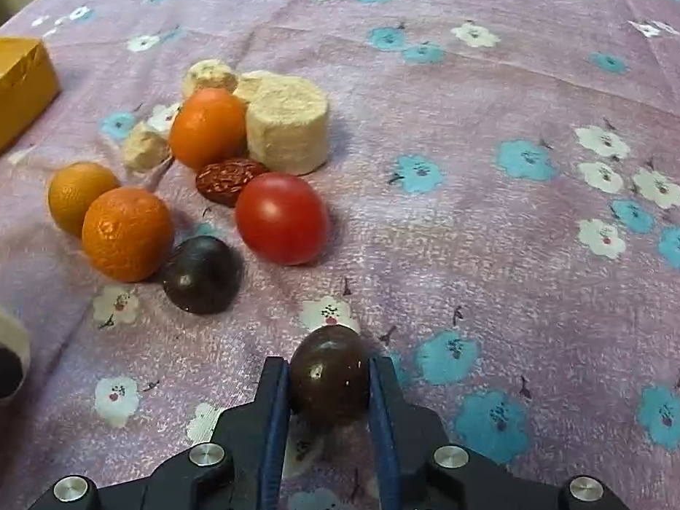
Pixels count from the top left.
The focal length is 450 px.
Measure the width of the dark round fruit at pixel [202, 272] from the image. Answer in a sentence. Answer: The real width of the dark round fruit at pixel [202, 272] is roughly 0.026 m.
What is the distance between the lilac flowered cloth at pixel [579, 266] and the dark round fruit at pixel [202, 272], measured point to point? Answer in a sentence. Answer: Between the lilac flowered cloth at pixel [579, 266] and the dark round fruit at pixel [202, 272], the distance is 0.131 m.
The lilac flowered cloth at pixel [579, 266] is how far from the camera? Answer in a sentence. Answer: Judging by eye, the lilac flowered cloth at pixel [579, 266] is 0.143 m from the camera.
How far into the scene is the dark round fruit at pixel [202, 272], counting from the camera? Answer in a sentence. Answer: From the viewpoint of this photo, the dark round fruit at pixel [202, 272] is 0.141 m away.
